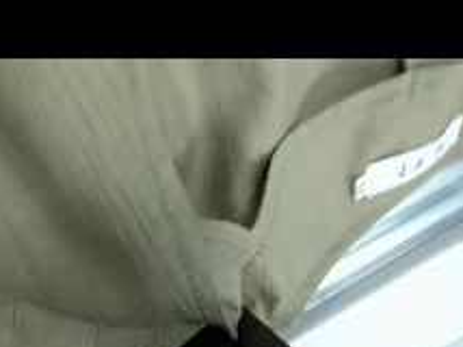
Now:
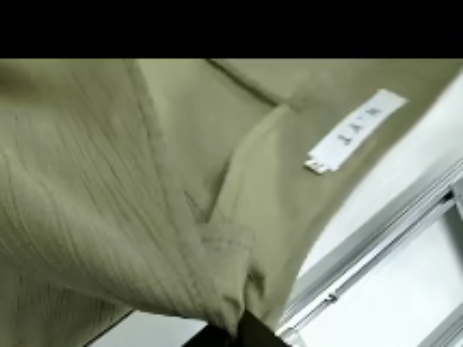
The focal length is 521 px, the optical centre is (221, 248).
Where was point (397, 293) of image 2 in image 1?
out of view
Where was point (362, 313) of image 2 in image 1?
out of view
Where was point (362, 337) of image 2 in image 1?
out of view
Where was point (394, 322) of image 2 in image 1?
out of view
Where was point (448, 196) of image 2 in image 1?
out of view
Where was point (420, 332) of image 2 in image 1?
out of view
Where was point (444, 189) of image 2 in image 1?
out of view
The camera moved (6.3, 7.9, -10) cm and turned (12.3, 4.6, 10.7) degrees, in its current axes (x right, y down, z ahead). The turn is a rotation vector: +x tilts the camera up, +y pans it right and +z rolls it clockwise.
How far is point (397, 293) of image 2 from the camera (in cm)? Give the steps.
Same point in image 1: out of view, so can't triangulate
Depth ≈ 40.8 cm
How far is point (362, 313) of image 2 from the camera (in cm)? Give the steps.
Same point in image 1: out of view, so can't triangulate
Depth ≈ 39.7 cm
